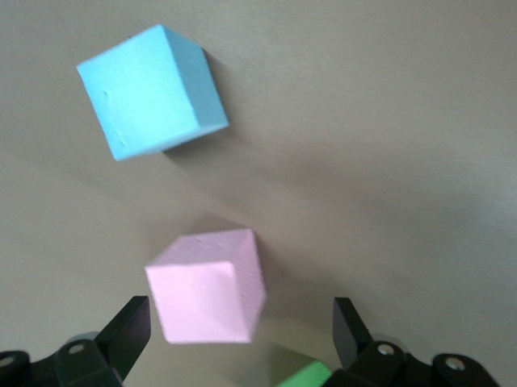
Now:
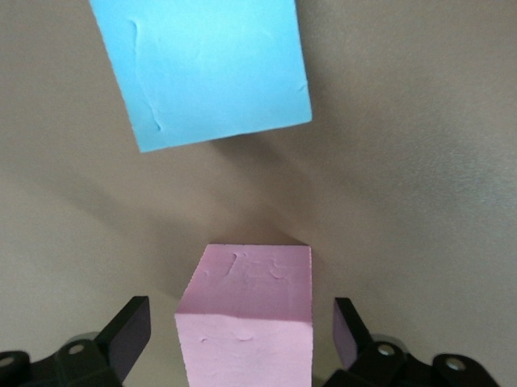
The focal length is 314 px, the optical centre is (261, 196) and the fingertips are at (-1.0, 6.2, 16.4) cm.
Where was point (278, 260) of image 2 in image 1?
[225, 238]
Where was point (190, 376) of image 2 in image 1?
[164, 321]
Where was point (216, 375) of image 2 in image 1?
[180, 318]
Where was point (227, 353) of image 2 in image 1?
[185, 298]
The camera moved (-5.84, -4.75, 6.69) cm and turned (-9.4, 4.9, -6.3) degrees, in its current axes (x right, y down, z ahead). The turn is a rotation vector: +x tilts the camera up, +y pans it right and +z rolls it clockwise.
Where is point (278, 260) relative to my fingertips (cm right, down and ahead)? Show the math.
Match in image 1: (225, 238)
Lens distortion: small
Without the rotation = (225, 238) rotated by (9.4, -4.9, 6.3) degrees = (196, 181)
Parallax in x = 196 - 278 = -82 px
Pixels from centre = 196 - 261 = -65 px
Depth = (focal length * move right - pixels from centre * move ahead) / parallax = (314 * (-5.84) - (-65) * 6.69) / (-82) = (-1833.76 - (-434.85)) / (-82) = -1398.91 / (-82) = 17.1 cm
Right of the camera = (x - centre x) * depth / focal length = (278 - 261) * 17.1 / 314 = 0.9 cm
Down from the camera = (y - centre y) * depth / focal length = (260 - 196) * 17.1 / 314 = 3.5 cm
From the fingertips = (right, down, depth) - fingertips = (0.9, 3.5, 17.1) - (-1.0, 6.2, 16.4) = (1.9, -2.7, 0.7) cm
Between the fingers? no
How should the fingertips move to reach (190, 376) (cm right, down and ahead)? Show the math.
Match in image 1: (164, 321)
Lens distortion: small
Without the rotation = (164, 321) rotated by (9.4, -4.9, 6.3) degrees = (129, 255)
Parallax in y = 255 - 376 = -121 px
Pixels from centre = 255 - 196 = 59 px
Depth = (focal length * move down - pixels from centre * move ahead) / parallax = (314 * (-4.75) - 59 * 6.69) / (-121) = (-1491.5 - 394.71) / (-121) = -1886.21 / (-121) = 15.6 cm
Right of the camera = (x - centre x) * depth / focal length = (190 - 261) * 15.6 / 314 = -3.5 cm
Down from the camera = (y - centre y) * depth / focal length = (376 - 196) * 15.6 / 314 = 8.9 cm
From the fingertips = (right, down, depth) - fingertips = (-3.5, 8.9, 15.6) - (-1.0, 6.2, 16.4) = (-2.5, 2.7, -0.8) cm
Between the fingers? no
